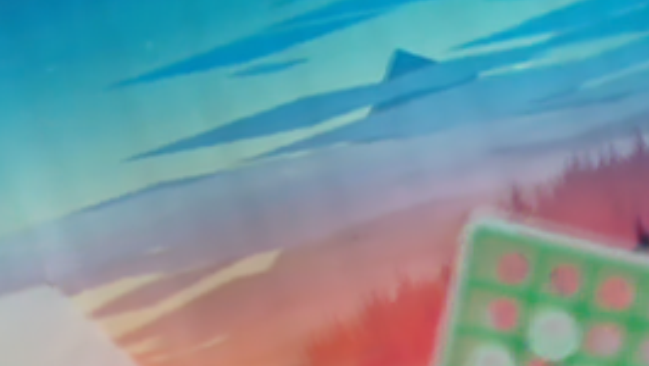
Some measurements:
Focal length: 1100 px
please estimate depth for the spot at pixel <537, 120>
498 millimetres
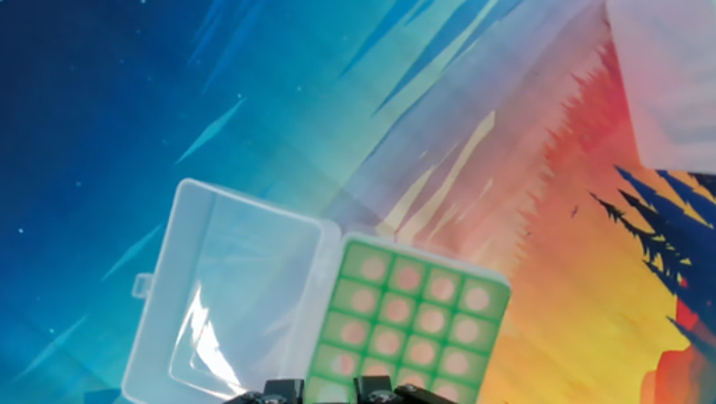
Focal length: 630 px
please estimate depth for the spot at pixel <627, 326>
452 millimetres
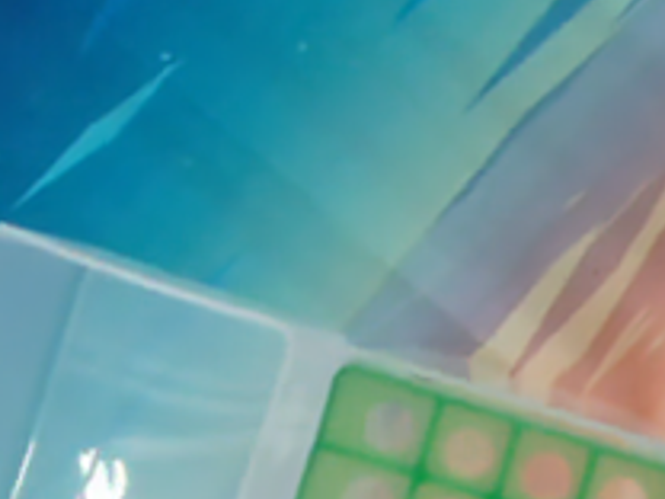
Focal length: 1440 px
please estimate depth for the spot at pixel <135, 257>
466 millimetres
